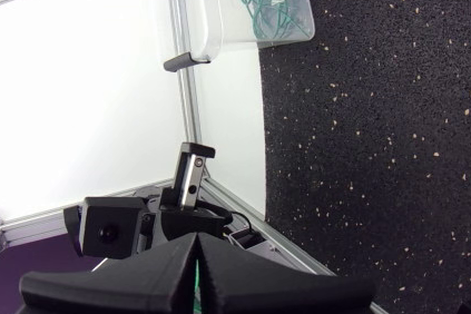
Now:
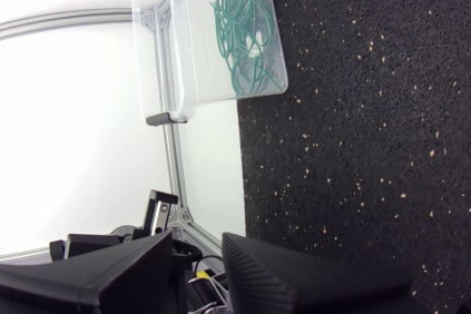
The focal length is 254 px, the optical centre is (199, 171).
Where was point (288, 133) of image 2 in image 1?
[315, 82]
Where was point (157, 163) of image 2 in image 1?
[172, 112]
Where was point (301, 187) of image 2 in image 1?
[327, 140]
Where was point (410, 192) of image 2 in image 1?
[443, 151]
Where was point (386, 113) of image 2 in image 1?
[421, 65]
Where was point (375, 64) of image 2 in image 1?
[409, 14]
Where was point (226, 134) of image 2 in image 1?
[246, 84]
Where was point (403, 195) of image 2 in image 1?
[436, 154]
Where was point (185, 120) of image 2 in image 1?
[208, 60]
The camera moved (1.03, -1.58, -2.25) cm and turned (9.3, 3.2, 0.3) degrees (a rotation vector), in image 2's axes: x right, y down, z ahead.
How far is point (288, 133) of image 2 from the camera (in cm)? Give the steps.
Same point in image 1: (315, 82)
Lens distortion: too large to triangulate
Depth by eye ≈ 36.0 cm
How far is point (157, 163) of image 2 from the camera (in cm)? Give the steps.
Same point in image 1: (172, 112)
Lens distortion: small
Corrected for the turn = (172, 112) rotated by (-9.3, -3.2, -0.3) degrees = (158, 154)
Shift in y = 154 - 163 = -9 px, too small to triangulate
Depth by eye ≈ 82.2 cm
